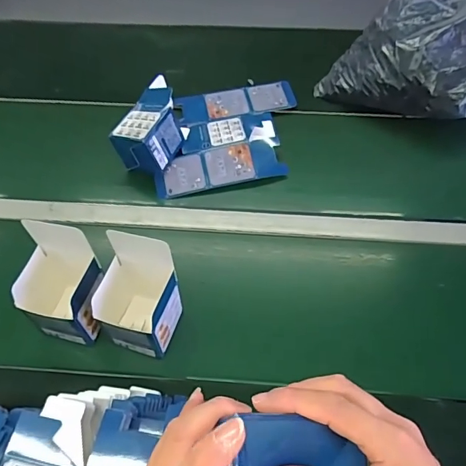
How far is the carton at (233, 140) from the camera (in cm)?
81.5
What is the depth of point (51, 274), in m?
0.554
